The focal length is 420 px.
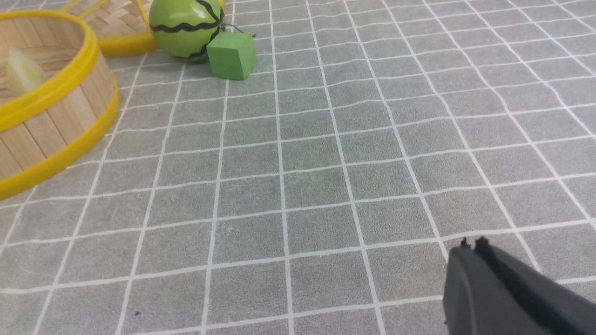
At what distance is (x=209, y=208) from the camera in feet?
1.012

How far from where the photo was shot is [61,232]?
1.003 feet

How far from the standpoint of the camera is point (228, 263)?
271 mm

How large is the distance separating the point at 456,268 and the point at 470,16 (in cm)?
45.0

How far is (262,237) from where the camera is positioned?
0.932 ft

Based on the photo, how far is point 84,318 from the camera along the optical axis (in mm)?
253

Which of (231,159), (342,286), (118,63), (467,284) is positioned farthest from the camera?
(118,63)

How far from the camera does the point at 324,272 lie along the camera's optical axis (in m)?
0.259

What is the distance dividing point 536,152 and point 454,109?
0.075 m

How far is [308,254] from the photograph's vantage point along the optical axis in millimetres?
270

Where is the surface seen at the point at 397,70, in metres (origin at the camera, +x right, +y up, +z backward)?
(0.098, 0.102, -0.418)

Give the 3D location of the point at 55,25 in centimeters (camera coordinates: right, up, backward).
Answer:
(-23.9, 14.5, -41.7)

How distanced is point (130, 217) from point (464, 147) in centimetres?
25.7

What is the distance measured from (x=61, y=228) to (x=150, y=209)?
2.55 inches

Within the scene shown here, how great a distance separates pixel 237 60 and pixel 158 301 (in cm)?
25.0

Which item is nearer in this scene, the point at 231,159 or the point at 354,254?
the point at 354,254

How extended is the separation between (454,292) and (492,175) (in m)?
0.216

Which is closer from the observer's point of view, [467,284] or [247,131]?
[467,284]

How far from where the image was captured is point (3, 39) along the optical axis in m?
0.423

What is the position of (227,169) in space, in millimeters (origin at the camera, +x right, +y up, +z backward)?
(-56, 3, -337)

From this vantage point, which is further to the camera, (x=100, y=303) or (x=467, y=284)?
(x=100, y=303)

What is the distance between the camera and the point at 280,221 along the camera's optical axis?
292mm

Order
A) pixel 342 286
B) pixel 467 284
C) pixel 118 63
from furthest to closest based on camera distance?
pixel 118 63
pixel 342 286
pixel 467 284
